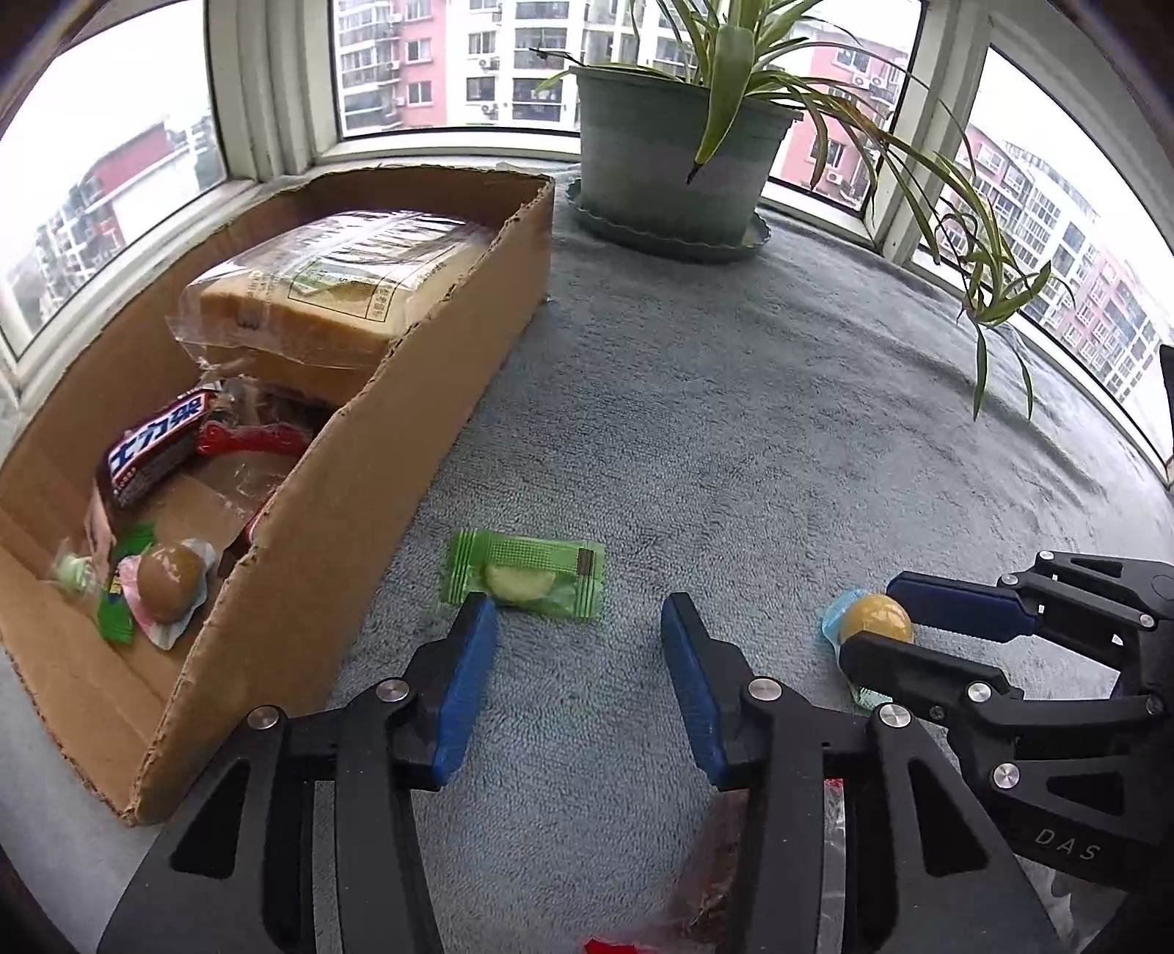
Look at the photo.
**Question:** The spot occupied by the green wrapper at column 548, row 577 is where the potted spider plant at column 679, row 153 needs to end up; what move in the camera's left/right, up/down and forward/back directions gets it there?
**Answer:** 2.5 in to the left / 8.3 in down / 2.6 in back

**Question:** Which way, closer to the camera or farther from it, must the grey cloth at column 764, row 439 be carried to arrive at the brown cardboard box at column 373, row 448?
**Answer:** closer

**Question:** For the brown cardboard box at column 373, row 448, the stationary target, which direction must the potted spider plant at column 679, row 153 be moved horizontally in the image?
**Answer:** left

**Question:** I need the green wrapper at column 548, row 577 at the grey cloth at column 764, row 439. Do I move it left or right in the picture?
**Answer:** right

